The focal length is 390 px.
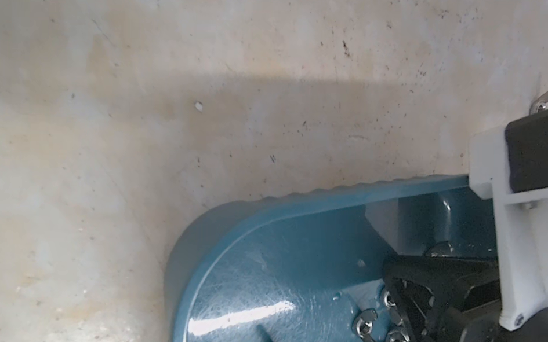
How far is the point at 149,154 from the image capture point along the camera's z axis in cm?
18.7

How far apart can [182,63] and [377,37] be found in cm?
11.5

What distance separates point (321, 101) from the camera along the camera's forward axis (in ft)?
0.745

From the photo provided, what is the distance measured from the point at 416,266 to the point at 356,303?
0.168 feet

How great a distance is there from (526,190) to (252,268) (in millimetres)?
141

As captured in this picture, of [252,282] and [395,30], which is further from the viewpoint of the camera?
[395,30]

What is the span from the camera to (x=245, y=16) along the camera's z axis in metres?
0.201

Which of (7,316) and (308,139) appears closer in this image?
(7,316)

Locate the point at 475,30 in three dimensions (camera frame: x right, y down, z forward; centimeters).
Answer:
(13.7, -8.6, 27.7)

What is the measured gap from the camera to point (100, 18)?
17.4cm

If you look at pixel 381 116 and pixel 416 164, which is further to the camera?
pixel 416 164

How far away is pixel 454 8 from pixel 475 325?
0.622 feet

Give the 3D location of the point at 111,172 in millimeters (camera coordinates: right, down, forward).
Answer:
(-71, 2, 180)

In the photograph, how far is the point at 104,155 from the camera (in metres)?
0.178

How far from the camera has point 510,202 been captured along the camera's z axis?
17.4cm

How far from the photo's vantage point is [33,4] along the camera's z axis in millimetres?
163

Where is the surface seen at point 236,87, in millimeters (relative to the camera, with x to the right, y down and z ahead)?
(-17, -36, 203)

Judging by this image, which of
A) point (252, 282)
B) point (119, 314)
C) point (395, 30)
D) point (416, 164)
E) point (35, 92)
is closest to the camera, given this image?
point (35, 92)

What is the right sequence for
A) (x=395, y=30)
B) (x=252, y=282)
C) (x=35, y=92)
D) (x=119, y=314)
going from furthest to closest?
(x=395, y=30) → (x=252, y=282) → (x=119, y=314) → (x=35, y=92)

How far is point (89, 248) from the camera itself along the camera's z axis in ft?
0.587

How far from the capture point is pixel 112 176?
181 millimetres

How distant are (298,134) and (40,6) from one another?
122mm

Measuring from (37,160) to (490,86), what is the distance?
290 mm
